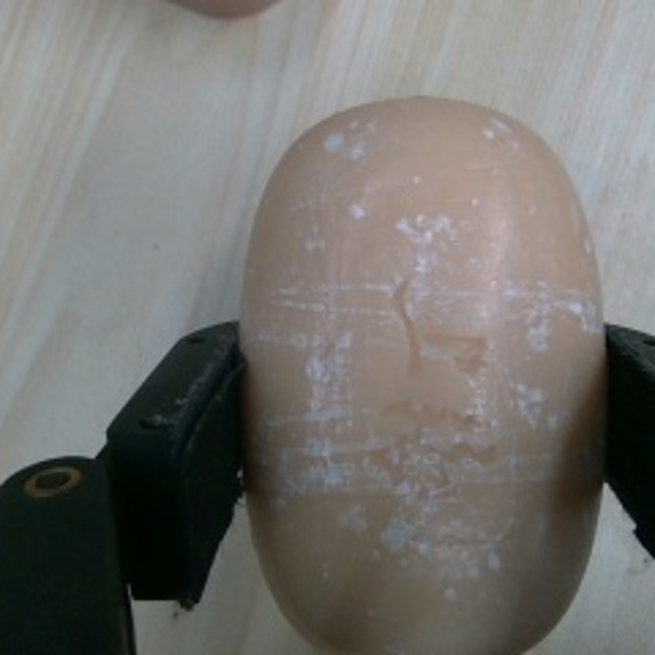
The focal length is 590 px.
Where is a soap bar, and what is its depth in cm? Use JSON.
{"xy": [424, 391], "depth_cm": 7.5}
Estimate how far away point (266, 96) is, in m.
0.148
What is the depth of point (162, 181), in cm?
14.8
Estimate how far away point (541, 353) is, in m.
0.078
